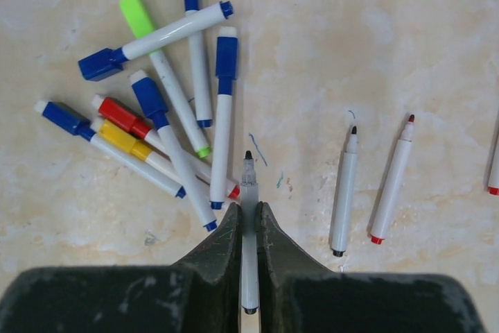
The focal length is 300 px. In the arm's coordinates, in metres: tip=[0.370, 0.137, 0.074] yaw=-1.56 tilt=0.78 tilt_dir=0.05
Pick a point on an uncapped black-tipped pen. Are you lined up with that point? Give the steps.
Uncapped black-tipped pen: at (249, 182)
Where the gripper would land if lowered vertically: (257, 191)
Error right in the image ~ -0.001 m
Error up in the image ~ 0.015 m
Image right, in the arm's axes = (cos(yaw), sin(yaw)) = (cos(-1.56), sin(-1.56)) = (0.011, -1.000)
Image up, in the arm's axes = (-sin(yaw), cos(yaw)) = (1.000, 0.011)
Move = error right * image right + error up * image up = -0.001 * (0.011, -1.000) + 0.015 * (1.000, 0.011) = (0.015, 0.001) m
New position = tip + move = (0.370, 0.137) + (0.015, 0.001) = (0.385, 0.138) m
Length of the move = sqrt(0.015**2 + 0.001**2) = 0.015 m
Lined up (within 0.02 m)? 0.015 < 0.02, so yes
